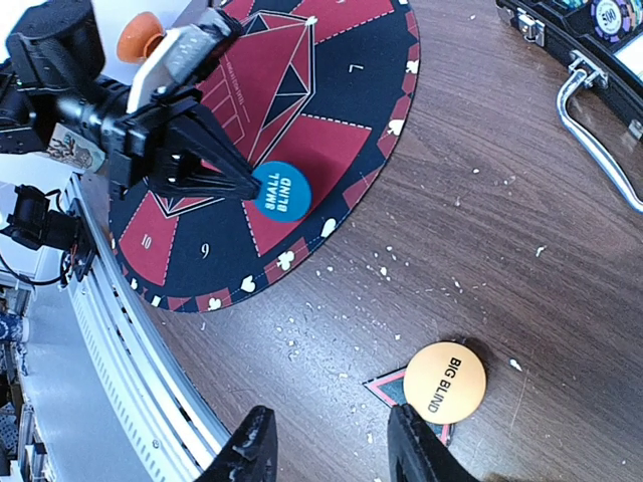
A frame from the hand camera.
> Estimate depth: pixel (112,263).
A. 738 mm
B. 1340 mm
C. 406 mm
C
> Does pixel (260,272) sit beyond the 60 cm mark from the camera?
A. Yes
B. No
B
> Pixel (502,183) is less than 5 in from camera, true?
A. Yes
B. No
B
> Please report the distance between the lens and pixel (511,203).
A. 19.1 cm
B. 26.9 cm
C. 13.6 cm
A
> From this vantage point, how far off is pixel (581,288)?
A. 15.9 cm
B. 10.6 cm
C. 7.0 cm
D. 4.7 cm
A
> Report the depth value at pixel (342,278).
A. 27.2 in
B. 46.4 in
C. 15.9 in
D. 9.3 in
D
